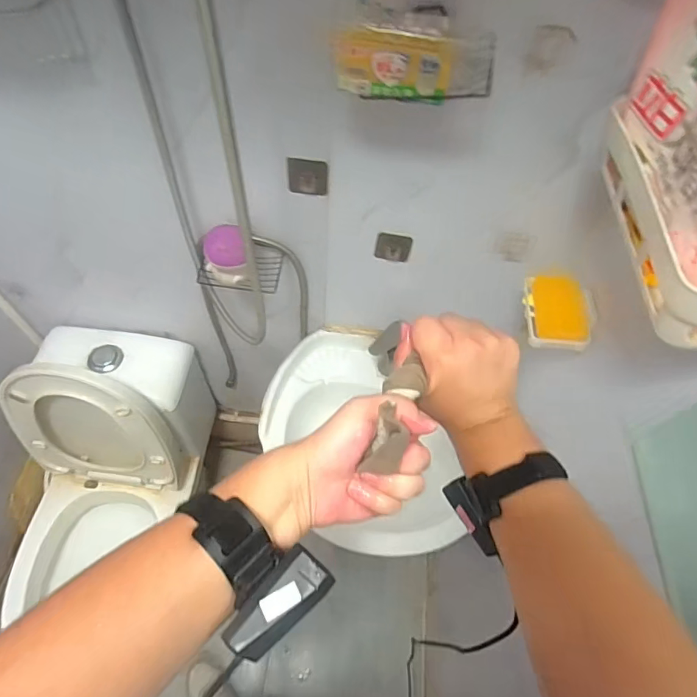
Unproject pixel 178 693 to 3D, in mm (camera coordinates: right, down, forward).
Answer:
(-450, 915, 1200)

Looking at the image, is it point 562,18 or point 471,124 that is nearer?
point 562,18

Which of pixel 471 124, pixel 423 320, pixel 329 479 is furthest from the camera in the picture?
pixel 471 124

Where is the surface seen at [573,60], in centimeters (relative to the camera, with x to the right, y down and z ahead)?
(23.9, -30.7, 48.2)

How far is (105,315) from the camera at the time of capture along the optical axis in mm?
1029

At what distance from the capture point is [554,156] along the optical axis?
573 mm

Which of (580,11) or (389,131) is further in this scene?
(389,131)

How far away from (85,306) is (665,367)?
3.526ft

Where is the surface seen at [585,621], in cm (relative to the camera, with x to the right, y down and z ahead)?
(14.0, 16.1, 26.7)

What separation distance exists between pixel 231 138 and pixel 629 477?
633 millimetres

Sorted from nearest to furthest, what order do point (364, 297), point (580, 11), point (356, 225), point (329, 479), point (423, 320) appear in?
point (329, 479)
point (423, 320)
point (580, 11)
point (356, 225)
point (364, 297)

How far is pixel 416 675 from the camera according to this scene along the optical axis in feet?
4.248

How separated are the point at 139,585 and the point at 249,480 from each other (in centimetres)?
9.0

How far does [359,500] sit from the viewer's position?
342 mm

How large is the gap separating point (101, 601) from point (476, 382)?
298 mm

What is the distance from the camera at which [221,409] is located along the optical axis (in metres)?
1.382

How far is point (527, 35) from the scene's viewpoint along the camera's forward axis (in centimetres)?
47.7

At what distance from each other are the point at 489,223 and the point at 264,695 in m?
1.360

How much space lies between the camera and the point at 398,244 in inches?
29.00

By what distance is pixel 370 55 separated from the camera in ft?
1.382

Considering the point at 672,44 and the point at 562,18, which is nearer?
the point at 672,44

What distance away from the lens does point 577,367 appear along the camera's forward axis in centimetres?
65.4

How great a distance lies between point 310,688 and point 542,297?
1258 millimetres
